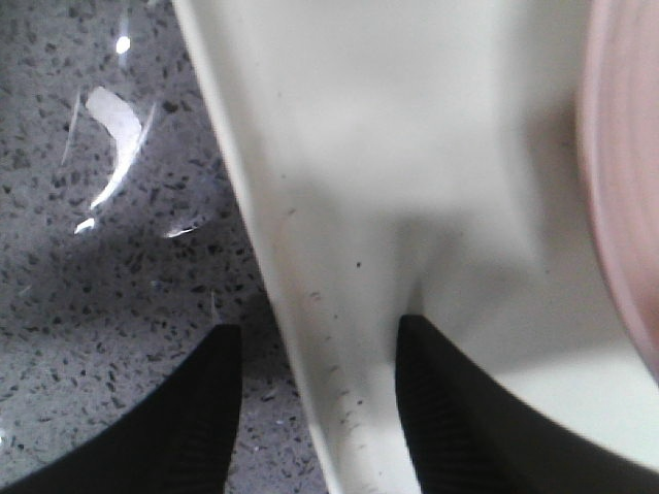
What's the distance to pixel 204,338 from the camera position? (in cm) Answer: About 8.7 centimeters.
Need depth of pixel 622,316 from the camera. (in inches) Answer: About 4.7 inches.
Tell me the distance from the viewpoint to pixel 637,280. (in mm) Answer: About 115 millimeters.
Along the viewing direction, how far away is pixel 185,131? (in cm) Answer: About 11.1 centimeters.
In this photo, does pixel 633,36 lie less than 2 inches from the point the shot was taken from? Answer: No.
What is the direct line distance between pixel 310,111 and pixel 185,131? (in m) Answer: About 0.028 meters.
